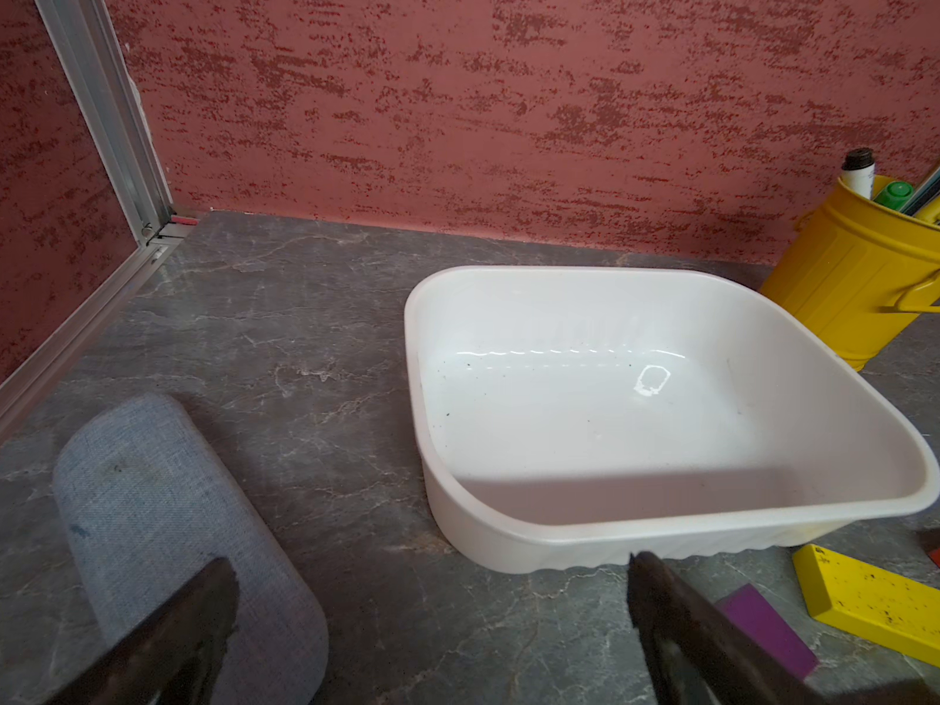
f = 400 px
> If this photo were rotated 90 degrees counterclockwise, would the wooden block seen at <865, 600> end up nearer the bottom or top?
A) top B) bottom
A)
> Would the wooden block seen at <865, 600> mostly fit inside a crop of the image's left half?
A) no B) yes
A)
